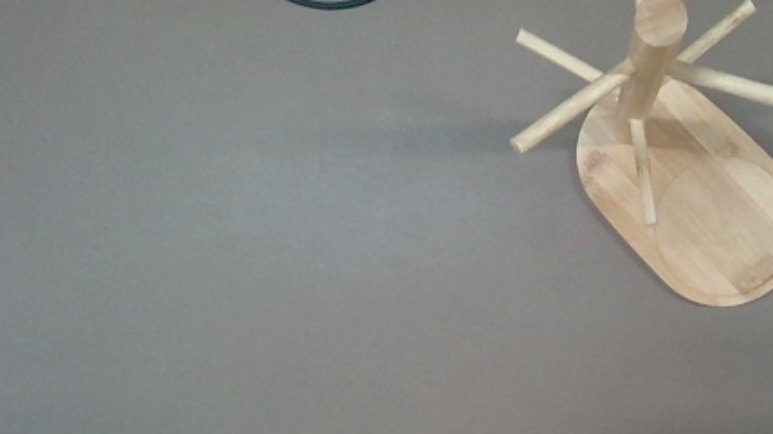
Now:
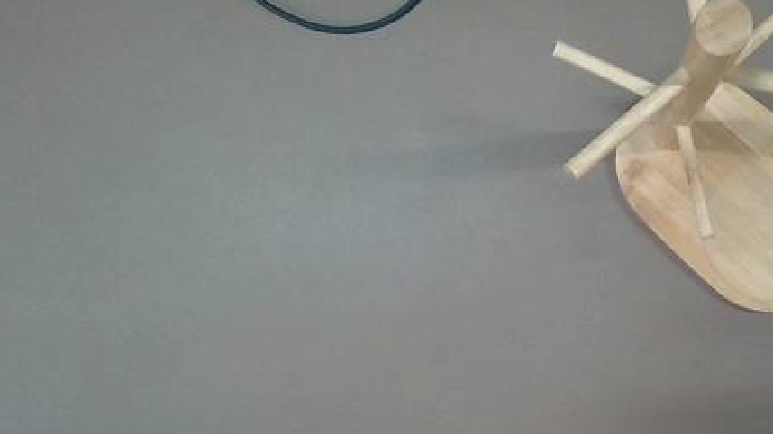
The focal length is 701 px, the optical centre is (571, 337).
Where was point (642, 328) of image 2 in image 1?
[592, 314]
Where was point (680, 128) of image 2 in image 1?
[633, 121]
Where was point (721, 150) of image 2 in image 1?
[677, 148]
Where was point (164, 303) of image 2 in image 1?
[128, 258]
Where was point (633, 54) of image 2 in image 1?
[600, 51]
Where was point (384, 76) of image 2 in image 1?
[359, 53]
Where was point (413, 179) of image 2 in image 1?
[381, 154]
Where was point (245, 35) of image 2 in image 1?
[226, 2]
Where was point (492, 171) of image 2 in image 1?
[458, 153]
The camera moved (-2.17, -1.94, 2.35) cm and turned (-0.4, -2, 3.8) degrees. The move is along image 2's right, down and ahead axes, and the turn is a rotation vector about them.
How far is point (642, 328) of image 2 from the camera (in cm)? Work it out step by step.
Same point in image 1: (592, 314)
Lens distortion: small
Corrected for the turn = (592, 314) rotated by (0.4, 2, -3.8) degrees = (615, 307)
Disparity in x = 615 - 642 = -27 px
Pixels from centre = 615 - 571 = 44 px
Depth = (focal length × move right - pixels from centre × move ahead) / disparity = (701 × (-2.17) - 44 × 2.35) / (-27) = (-1521.17 - 103.4) / (-27) = -1624.57 / (-27) = 60.2 cm
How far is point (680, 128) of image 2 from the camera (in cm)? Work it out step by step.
Same point in image 1: (633, 121)
Lens distortion: small
Corrected for the turn = (633, 121) rotated by (0.4, 2, -3.8) degrees = (643, 110)
Disparity in x = 643 - 680 = -37 px
Pixels from centre = 643 - 571 = 72 px
Depth = (focal length × move right - pixels from centre × move ahead) / disparity = (701 × (-2.17) - 72 × 2.35) / (-37) = (-1521.17 - 169.2) / (-37) = -1690.37 / (-37) = 45.7 cm
